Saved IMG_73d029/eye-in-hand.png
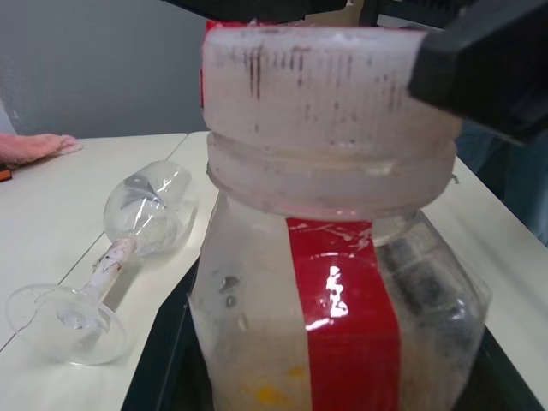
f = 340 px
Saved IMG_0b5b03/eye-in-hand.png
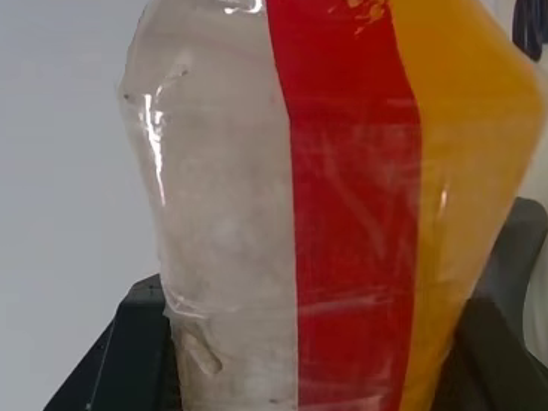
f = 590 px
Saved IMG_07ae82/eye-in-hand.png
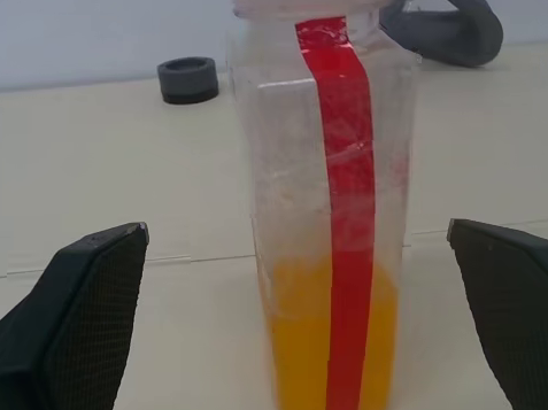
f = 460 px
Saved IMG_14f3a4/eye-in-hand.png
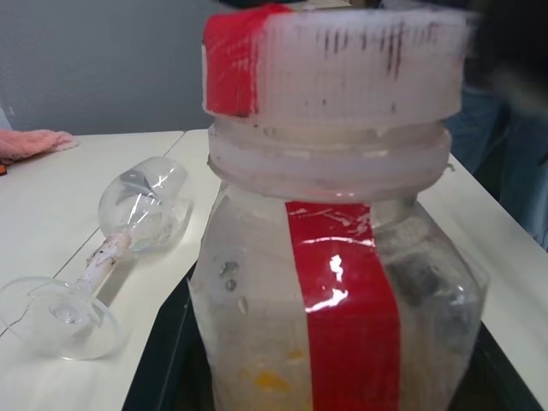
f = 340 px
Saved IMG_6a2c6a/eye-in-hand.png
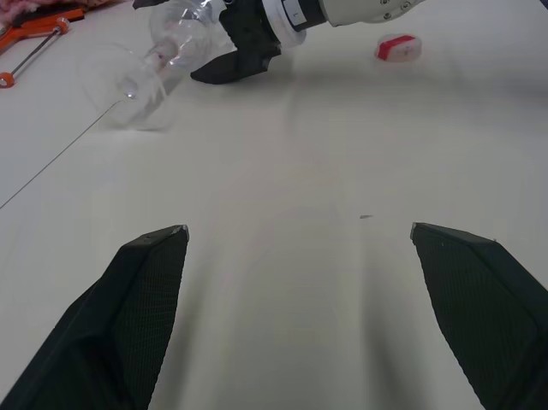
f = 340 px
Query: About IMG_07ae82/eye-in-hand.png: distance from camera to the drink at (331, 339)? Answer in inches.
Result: about 6 in
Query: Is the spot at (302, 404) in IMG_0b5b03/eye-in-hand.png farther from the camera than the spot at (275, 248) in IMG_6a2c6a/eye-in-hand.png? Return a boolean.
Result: false
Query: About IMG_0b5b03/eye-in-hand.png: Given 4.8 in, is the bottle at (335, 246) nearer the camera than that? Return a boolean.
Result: true
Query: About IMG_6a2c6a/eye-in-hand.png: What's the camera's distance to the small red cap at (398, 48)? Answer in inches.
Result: about 12 in
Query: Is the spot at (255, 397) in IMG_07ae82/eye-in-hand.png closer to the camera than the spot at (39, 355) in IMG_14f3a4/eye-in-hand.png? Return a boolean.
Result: true
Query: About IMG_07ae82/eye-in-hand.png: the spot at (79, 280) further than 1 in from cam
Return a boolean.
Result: true
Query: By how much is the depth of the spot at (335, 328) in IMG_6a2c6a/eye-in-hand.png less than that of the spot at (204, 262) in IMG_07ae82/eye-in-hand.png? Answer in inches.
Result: 4 in
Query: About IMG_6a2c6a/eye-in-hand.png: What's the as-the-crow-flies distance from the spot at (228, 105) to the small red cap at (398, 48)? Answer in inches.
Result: about 6 in
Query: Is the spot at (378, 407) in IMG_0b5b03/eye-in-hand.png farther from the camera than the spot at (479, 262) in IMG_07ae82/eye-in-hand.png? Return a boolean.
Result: false
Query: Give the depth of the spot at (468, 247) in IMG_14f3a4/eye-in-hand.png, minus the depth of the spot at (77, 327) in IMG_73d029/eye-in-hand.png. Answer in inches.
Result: 2 in
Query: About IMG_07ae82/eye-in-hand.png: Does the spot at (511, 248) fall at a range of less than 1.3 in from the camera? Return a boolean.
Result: false
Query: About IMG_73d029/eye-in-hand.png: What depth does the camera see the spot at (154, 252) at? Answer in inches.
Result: about 12 in
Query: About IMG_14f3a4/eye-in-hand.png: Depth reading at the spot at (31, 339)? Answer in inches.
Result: about 9 in
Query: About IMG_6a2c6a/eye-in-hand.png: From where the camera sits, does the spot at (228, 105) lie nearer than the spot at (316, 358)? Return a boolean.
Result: false
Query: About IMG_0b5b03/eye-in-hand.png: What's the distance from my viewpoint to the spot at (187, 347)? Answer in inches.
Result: about 3 in
